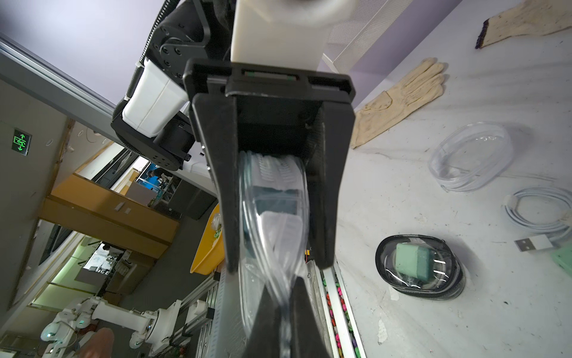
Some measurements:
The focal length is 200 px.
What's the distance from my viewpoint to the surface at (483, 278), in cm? 25.0 centimetres or so.
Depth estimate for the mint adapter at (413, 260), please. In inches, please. 11.3 inches, roughly.
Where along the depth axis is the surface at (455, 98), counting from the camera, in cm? Approximately 39.9 centimetres.
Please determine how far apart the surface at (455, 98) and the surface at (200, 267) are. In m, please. Straight line: 0.875 metres.
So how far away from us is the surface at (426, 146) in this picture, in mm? Around 398 millimetres.
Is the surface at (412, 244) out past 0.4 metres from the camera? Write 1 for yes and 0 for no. 0
